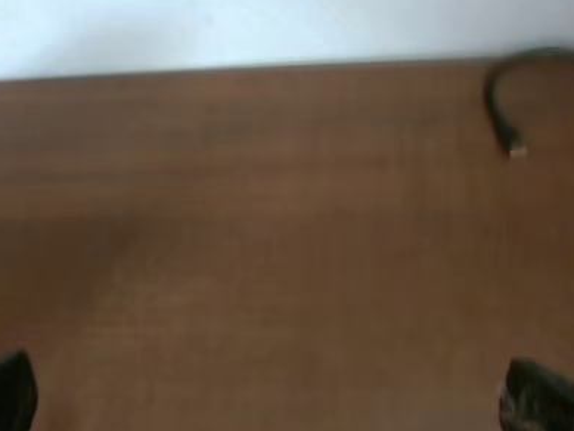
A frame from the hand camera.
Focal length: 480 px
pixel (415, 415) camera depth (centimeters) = 29.6
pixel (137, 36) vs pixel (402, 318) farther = pixel (137, 36)
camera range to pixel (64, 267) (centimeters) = 35.7
